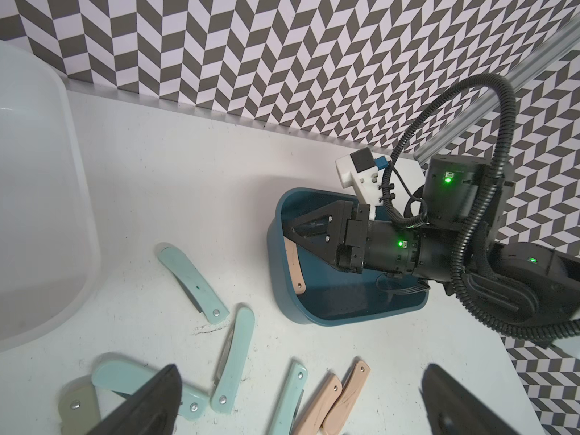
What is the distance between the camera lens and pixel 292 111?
46.6 cm

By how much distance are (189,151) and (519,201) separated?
2.333 ft

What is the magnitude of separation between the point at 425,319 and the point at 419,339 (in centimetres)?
4.2

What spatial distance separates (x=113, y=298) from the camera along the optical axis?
0.228 metres

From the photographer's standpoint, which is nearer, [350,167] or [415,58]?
[350,167]

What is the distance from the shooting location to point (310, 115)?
1.602 ft

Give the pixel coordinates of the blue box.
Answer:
(336, 315)

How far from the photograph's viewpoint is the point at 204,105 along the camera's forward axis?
401 mm

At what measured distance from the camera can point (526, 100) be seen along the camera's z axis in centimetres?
55.7

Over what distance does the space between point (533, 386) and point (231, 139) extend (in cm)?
81.4

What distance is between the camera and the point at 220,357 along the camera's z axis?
24.9 cm

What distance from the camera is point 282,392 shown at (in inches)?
10.36

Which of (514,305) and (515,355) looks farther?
(515,355)

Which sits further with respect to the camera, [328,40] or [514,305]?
[328,40]

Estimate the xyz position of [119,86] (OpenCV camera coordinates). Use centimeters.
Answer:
(-23.1, -16.5, 34.2)

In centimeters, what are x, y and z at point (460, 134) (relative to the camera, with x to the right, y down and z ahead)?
(45.3, -20.5, 65.6)

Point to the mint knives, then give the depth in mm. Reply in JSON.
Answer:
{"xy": [190, 282], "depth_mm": 259}

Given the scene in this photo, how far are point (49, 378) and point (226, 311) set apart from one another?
0.482ft

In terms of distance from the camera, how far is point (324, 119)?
506mm

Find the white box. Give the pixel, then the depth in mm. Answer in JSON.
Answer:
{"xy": [16, 169], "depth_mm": 234}
